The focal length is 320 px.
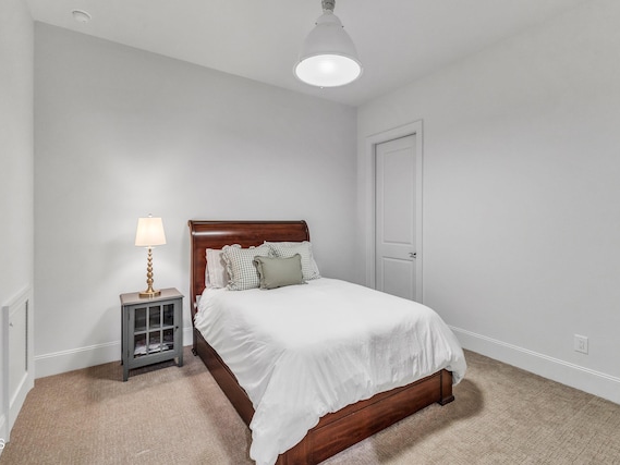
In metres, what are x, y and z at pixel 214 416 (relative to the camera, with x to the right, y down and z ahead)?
(-0.61, 1.18, 2.08)

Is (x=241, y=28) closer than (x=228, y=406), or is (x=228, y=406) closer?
(x=228, y=406)

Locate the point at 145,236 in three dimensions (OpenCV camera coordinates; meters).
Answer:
(-1.37, 0.04, 2.72)

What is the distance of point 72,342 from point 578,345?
13.3ft

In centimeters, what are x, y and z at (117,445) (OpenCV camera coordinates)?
(-107, 119, 181)

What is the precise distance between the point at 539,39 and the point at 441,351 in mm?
2574

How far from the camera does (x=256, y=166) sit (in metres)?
3.66

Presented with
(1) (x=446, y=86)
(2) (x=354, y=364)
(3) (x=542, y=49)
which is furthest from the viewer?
(1) (x=446, y=86)

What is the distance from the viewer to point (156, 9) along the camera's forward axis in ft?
8.08

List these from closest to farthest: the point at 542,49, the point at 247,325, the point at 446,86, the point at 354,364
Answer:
the point at 354,364, the point at 247,325, the point at 542,49, the point at 446,86

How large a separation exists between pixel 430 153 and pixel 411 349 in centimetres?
226

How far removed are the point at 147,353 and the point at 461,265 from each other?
2.97m

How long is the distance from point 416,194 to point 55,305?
11.8ft

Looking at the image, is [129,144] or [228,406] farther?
[129,144]

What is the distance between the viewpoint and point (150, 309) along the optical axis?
2.70 m

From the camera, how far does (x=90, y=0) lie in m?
2.37

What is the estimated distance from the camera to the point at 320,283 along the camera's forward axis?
10.0 feet

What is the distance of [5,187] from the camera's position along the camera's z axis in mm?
1921

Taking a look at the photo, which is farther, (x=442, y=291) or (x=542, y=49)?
(x=442, y=291)

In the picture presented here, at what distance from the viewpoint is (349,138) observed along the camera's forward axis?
4409 millimetres

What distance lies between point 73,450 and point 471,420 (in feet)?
7.55

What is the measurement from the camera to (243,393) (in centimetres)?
196

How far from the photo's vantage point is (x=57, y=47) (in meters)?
2.69
